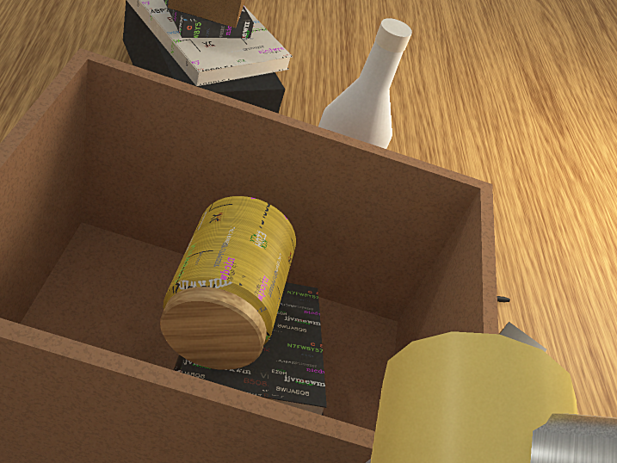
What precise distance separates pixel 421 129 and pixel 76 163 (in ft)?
1.89

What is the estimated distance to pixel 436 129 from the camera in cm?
107.1

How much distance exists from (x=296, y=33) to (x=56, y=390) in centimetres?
85.8

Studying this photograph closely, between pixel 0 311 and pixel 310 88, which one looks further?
pixel 310 88

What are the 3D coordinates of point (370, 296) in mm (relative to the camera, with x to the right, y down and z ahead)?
(70, 73, 755)

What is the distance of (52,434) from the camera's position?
478mm

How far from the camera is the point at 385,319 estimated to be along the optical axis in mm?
774

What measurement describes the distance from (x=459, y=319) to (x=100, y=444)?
29.9 centimetres

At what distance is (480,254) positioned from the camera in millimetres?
567

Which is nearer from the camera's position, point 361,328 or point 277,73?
point 361,328

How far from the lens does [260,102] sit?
862 millimetres

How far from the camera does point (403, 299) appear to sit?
750 millimetres

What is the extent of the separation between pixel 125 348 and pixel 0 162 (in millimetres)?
242

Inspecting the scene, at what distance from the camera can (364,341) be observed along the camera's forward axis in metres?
0.75

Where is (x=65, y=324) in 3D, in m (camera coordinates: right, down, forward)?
(-0.239, 0.092, 0.661)

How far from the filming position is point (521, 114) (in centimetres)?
117.3

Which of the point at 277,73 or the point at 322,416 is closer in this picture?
the point at 322,416

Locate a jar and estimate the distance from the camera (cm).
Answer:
(229, 284), 50.7 cm
